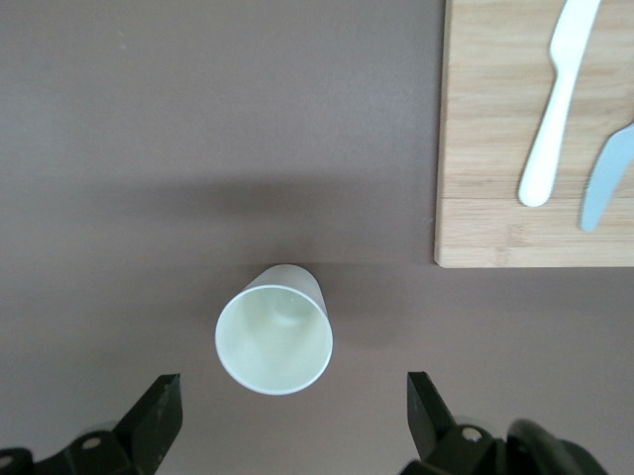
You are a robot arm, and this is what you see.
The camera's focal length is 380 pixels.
which way to nudge the arm for the cup seen at <274, 339>, left or right
=> left
how far in front of the tool tip is the cup seen at <274, 339>, along the approach
=> roughly 13.3 cm
